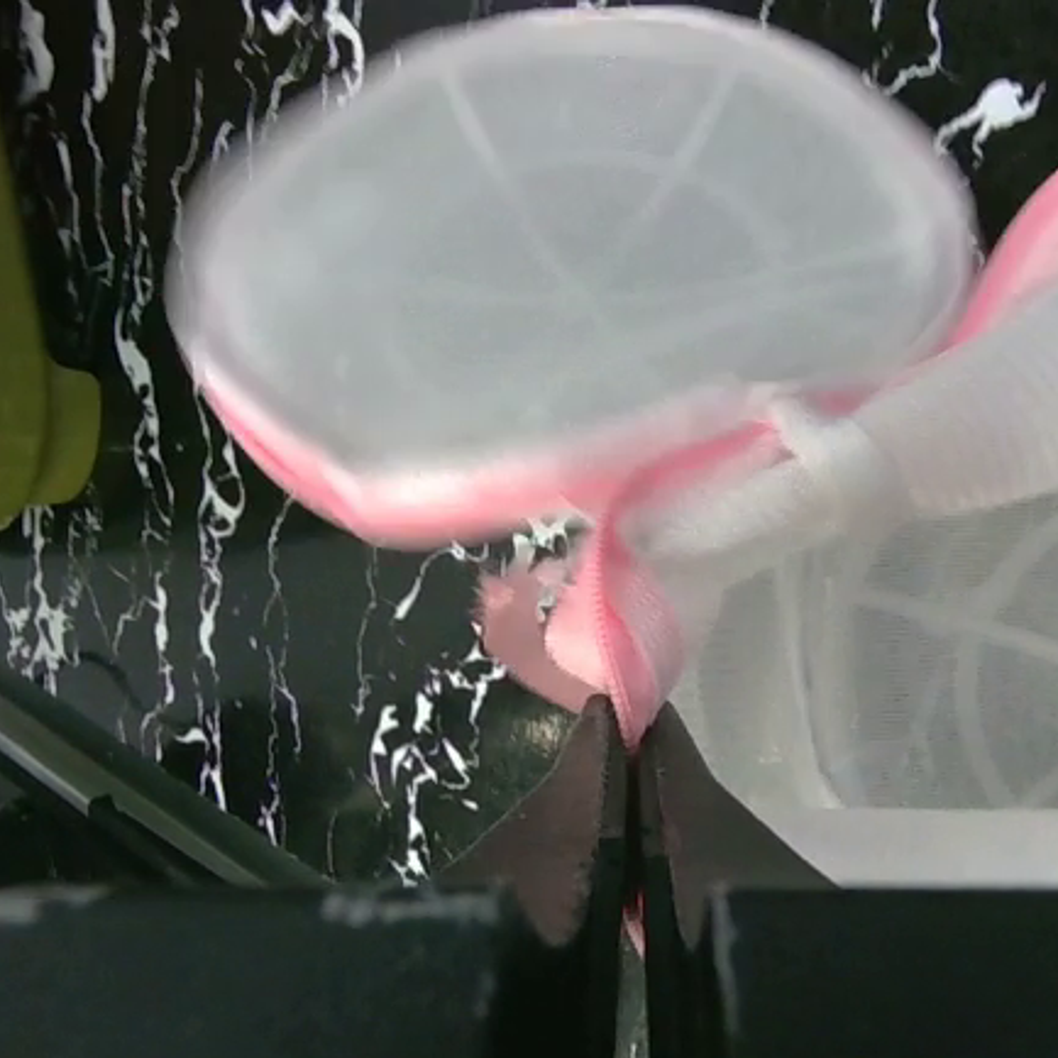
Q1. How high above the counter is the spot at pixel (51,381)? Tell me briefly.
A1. Measured up from the counter, the spot at pixel (51,381) is at 2.0 centimetres.

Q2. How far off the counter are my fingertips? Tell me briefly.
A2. To bring its tips level with the counter, the hand must descend 10.8 centimetres.

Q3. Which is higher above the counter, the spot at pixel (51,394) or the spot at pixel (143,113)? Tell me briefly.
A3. The one that's higher is the spot at pixel (51,394).

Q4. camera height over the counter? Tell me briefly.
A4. The camera is 22.8 centimetres above the counter.

